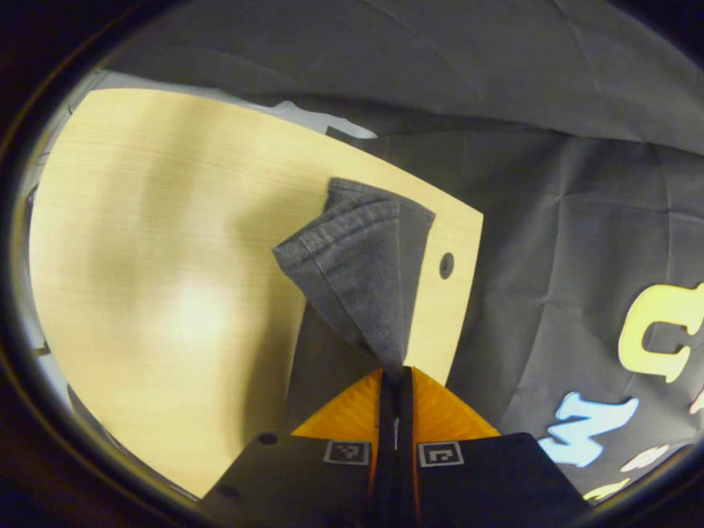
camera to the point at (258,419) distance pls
317mm.
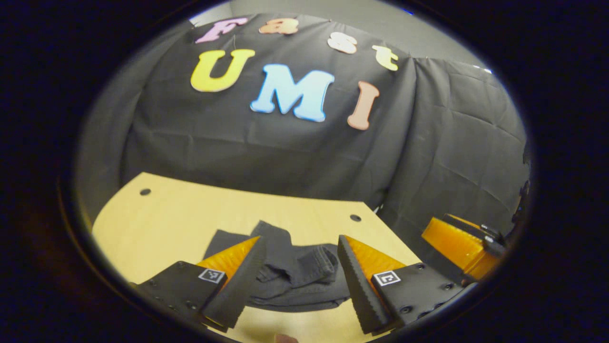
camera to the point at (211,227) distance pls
357mm.
